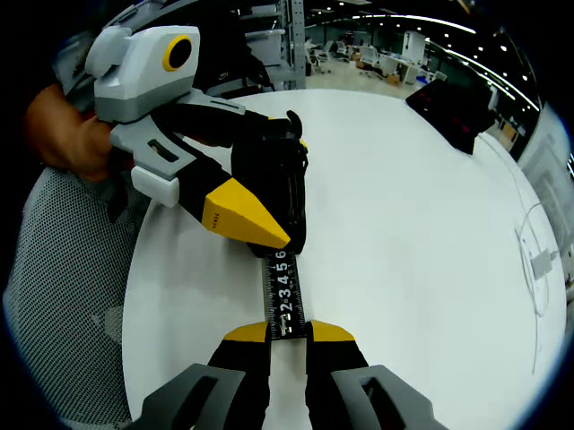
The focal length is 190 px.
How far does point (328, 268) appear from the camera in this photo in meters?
0.150

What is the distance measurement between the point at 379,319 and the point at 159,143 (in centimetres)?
20.3

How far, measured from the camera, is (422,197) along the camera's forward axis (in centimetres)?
18.5

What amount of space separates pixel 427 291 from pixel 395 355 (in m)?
0.064

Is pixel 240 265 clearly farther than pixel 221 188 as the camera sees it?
Yes

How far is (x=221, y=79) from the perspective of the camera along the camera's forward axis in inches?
29.20

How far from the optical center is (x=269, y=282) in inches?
4.84

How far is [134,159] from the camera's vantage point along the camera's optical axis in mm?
80

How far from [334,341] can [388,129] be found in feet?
1.074

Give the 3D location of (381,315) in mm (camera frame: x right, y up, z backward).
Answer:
(73, -69, -126)

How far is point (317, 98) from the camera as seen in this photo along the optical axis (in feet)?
1.103

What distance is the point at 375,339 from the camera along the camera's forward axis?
0.117 m

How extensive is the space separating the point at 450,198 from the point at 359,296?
7.56 inches

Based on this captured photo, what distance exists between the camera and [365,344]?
0.380 feet

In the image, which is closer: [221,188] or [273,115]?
[221,188]

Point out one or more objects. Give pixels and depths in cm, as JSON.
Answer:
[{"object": "blade", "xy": [284, 292], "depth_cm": 11.7}]

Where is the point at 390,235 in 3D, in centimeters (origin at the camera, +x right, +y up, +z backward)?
(9.7, -0.7, -16.3)

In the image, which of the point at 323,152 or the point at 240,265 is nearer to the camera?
the point at 240,265
